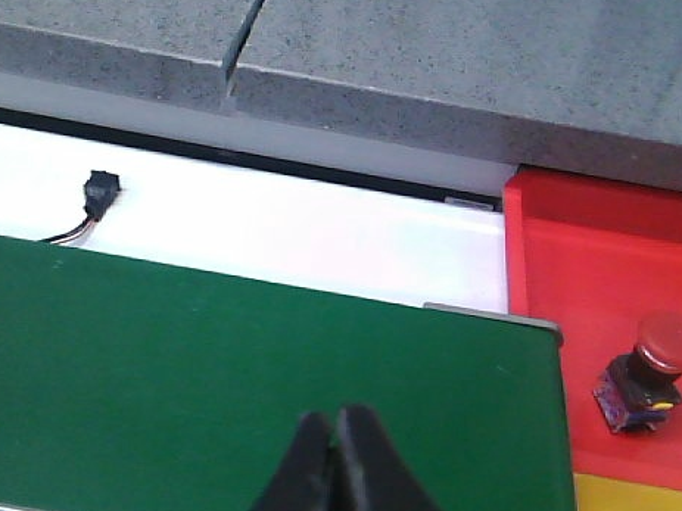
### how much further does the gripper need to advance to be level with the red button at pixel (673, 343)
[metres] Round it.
I'd say 0.26 m.

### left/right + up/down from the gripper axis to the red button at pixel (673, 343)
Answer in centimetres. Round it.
It's 18 cm right and 11 cm down in the gripper's frame.

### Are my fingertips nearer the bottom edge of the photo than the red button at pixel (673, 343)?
Yes.

